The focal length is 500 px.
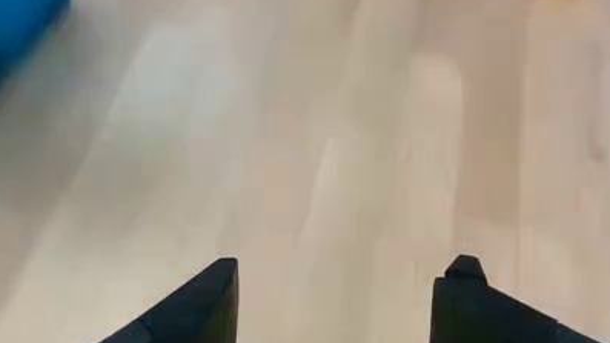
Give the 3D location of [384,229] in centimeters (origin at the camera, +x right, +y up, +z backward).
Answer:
(4.9, -3.7, -31.5)

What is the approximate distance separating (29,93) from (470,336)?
308mm

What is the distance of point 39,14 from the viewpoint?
1.025 ft

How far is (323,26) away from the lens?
387 millimetres

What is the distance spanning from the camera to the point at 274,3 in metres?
0.387

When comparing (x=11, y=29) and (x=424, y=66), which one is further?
(x=424, y=66)

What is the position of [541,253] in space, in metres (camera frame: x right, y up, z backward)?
(0.154, -0.054, -0.334)

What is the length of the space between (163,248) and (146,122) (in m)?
0.086

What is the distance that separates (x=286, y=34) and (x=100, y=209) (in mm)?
188

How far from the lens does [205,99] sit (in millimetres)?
331

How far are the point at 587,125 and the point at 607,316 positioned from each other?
152 mm

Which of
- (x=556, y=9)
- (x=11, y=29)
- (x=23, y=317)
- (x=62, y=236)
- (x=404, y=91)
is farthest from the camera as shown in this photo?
(x=556, y=9)

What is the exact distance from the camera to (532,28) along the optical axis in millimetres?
443

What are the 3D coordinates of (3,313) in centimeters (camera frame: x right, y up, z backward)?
(-15.4, -7.2, -23.9)

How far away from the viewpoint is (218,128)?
1.057ft

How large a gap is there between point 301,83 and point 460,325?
0.942 feet

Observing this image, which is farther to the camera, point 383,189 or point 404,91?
point 404,91

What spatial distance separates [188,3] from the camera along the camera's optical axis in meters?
0.368

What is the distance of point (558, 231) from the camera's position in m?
0.346

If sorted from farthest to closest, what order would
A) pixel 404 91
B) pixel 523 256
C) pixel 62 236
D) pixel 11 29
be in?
pixel 404 91 > pixel 523 256 > pixel 11 29 > pixel 62 236

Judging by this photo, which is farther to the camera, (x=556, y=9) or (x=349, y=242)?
(x=556, y=9)

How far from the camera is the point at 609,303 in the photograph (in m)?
0.328

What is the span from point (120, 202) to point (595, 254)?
310mm
